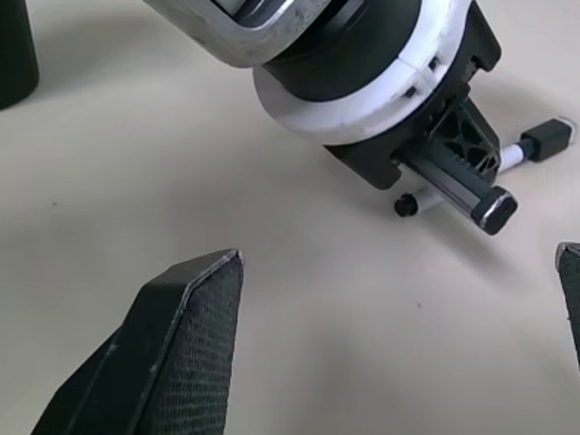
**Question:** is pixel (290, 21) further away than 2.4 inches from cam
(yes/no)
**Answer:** Yes

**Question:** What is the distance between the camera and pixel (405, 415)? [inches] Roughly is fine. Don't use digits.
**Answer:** Six inches

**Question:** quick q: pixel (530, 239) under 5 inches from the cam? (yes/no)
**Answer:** No

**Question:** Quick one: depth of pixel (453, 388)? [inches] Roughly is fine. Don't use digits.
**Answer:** Six inches

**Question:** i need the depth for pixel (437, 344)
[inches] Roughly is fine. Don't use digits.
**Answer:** Seven inches

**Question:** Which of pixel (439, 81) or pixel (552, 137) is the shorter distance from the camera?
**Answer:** Pixel (439, 81)

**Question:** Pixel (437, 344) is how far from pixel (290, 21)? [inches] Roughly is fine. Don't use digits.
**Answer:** Four inches

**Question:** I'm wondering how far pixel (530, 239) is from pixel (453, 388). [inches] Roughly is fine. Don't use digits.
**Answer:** Three inches

